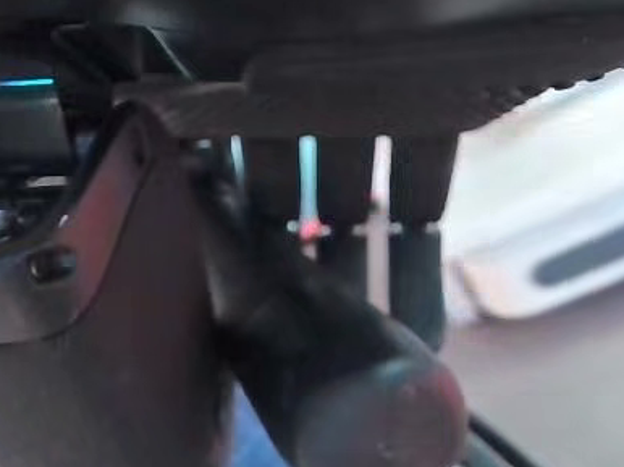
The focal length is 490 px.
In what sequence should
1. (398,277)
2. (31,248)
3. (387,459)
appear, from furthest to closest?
(398,277) > (387,459) > (31,248)

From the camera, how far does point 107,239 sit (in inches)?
2.32

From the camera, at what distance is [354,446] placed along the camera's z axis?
0.07 m

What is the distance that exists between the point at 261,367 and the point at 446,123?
52 mm

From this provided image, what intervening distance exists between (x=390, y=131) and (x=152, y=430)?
0.06m

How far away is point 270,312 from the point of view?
0.281 ft

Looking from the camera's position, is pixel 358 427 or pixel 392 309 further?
pixel 392 309

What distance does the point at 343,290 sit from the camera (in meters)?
0.09

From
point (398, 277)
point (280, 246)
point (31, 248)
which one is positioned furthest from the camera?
point (398, 277)

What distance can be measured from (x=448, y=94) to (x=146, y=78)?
0.04 meters

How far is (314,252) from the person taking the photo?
0.434 feet

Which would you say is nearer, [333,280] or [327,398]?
[327,398]

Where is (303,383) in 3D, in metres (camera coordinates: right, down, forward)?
(-0.001, 0.023, 0.073)

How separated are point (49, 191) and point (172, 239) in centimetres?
1.8

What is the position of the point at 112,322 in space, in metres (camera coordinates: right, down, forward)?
(-0.026, 0.011, 0.060)

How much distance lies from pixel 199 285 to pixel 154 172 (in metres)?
0.02

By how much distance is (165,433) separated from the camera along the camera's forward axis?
0.229ft

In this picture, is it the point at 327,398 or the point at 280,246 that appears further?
the point at 280,246

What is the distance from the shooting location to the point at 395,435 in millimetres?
73

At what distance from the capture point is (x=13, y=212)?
57mm

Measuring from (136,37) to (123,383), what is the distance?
0.150ft

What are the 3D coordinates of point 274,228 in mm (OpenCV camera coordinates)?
(-9, -1, 112)

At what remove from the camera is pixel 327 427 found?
0.07 metres
